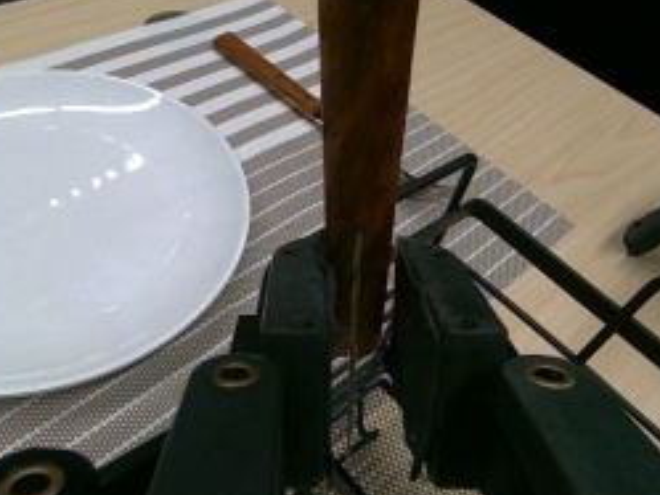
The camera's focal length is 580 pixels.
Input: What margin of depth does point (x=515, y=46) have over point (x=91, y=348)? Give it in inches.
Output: 9.4 in
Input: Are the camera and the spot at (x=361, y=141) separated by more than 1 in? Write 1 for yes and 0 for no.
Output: 1
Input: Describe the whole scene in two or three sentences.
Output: A dark gripper is over a light wooden table, with a brown wooden piece upright between its jaws. A round white plate and another item with a wooden handle rest on a striped placemat. A black wire frame is on the right.
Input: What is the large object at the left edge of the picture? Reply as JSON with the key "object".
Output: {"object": "white plate"}
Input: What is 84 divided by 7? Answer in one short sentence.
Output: 84 divided by 7 is 12.
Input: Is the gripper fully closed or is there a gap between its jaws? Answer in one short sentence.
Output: The gripper is partly open, with a gap between its jaws.
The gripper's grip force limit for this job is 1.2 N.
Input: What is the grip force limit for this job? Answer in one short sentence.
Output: The grip force limit is 1.2 N.
